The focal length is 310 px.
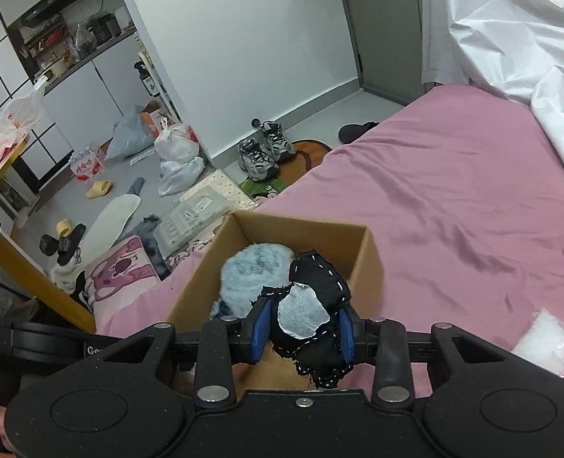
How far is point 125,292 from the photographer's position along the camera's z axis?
3.035ft

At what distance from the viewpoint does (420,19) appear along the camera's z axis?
36.25 inches

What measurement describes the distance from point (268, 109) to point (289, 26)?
1.356 feet

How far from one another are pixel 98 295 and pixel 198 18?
1.096 metres

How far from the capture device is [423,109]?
48.4 centimetres

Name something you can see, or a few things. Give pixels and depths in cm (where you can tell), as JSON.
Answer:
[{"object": "box", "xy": [362, 244]}, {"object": "white wad", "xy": [547, 343], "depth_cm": 17.2}]

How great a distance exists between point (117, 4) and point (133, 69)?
27.95 inches

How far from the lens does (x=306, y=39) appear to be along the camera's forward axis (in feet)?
4.051

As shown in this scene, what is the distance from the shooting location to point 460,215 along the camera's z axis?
321 millimetres

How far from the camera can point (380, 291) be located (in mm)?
281

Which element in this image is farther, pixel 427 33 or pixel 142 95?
pixel 142 95

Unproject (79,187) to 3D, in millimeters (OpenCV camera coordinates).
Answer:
(-1487, -300, 1879)

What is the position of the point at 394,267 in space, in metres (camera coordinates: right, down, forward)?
(0.121, 0.041, 0.315)

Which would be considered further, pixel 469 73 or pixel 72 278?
pixel 72 278

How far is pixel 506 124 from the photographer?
1.277ft

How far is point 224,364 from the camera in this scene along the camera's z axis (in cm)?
7.0

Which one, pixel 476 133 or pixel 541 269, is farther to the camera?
pixel 476 133

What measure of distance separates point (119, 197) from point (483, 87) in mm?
1659
